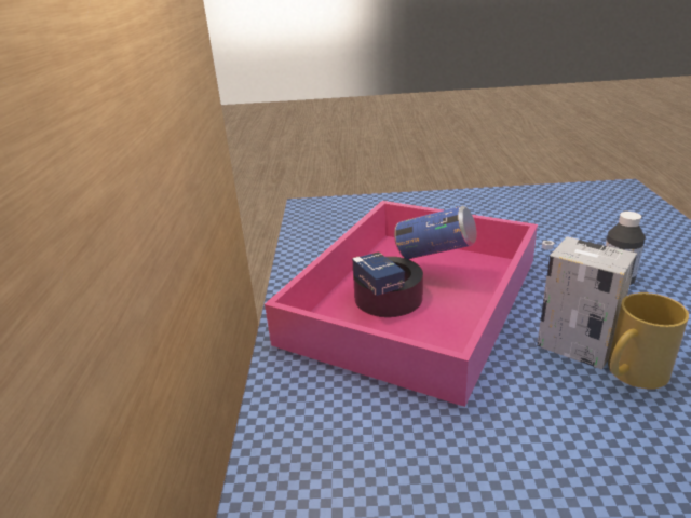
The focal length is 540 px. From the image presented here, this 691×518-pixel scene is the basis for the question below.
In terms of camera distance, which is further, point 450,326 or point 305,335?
point 450,326

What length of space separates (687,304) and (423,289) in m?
0.41

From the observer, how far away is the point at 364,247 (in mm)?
1021

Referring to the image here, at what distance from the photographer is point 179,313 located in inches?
33.77

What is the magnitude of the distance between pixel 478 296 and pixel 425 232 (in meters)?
0.14

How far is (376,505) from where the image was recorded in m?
0.57

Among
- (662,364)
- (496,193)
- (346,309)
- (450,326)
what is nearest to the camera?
(662,364)

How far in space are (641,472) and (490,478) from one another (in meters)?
0.16

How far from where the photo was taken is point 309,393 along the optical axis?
721 mm

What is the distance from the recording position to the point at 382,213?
3.502ft

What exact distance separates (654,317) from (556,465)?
0.850 ft

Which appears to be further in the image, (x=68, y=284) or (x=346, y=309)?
(x=346, y=309)

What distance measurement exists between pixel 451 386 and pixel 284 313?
0.824ft

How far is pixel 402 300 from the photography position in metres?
0.84

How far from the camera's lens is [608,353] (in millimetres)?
730

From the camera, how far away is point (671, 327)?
643 millimetres

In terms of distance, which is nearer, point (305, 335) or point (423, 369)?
point (423, 369)

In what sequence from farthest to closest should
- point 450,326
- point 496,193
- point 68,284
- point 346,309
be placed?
point 496,193
point 346,309
point 450,326
point 68,284

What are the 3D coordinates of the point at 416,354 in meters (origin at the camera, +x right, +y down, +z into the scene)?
(0.089, 0.121, 0.682)

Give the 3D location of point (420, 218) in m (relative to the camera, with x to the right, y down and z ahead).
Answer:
(0.124, -0.067, 0.892)

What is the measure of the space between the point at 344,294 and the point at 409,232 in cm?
15.2

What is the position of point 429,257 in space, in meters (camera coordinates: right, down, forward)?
(0.157, -0.003, 1.015)

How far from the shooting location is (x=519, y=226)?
0.95 metres
